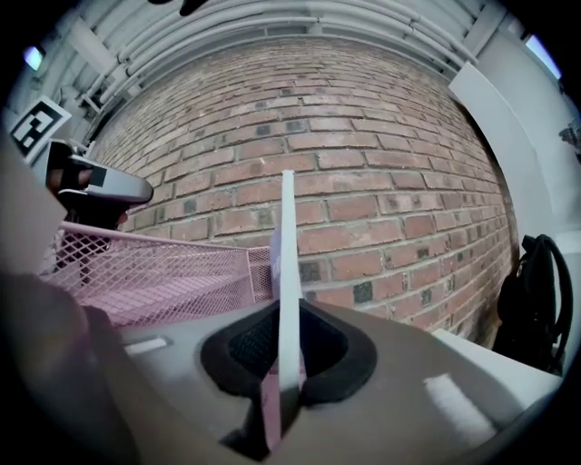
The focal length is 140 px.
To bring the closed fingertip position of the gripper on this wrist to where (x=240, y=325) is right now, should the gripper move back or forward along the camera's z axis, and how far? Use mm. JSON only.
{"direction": "back", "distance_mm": 42}

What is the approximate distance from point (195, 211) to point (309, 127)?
1.146ft

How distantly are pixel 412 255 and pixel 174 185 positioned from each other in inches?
24.41

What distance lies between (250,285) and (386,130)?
538 millimetres

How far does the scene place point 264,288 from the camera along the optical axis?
9.85 inches

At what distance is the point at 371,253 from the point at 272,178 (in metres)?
0.262

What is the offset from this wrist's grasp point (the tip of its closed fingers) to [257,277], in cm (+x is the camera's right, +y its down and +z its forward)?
(-5.8, 3.5, 14.7)

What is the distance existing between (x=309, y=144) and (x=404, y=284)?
391 millimetres

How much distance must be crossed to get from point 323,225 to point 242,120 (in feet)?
1.208

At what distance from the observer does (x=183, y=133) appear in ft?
1.061

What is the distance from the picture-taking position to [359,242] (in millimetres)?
261

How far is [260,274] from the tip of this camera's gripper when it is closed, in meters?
0.160

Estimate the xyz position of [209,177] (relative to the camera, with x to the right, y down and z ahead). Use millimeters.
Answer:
(-199, -132, 293)

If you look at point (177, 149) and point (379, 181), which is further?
point (177, 149)

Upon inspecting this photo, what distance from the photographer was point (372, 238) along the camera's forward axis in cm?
26.1

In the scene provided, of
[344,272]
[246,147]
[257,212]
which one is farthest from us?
[246,147]

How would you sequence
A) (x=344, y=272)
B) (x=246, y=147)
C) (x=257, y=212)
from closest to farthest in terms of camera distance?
(x=344, y=272)
(x=257, y=212)
(x=246, y=147)

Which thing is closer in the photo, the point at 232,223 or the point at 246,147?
the point at 232,223

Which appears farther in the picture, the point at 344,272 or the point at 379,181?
the point at 379,181

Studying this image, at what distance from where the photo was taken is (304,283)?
254mm

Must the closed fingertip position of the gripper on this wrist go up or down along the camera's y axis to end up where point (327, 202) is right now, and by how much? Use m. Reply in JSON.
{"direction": "up", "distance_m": 0.112}

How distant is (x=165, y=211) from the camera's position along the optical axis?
287mm

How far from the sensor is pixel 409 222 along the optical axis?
263 millimetres

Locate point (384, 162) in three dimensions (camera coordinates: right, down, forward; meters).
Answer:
(0.235, -0.176, 0.286)

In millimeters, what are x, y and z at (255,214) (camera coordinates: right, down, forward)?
(-73, -35, 276)

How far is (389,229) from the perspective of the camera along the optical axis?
10.34 inches

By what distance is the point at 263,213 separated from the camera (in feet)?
0.904
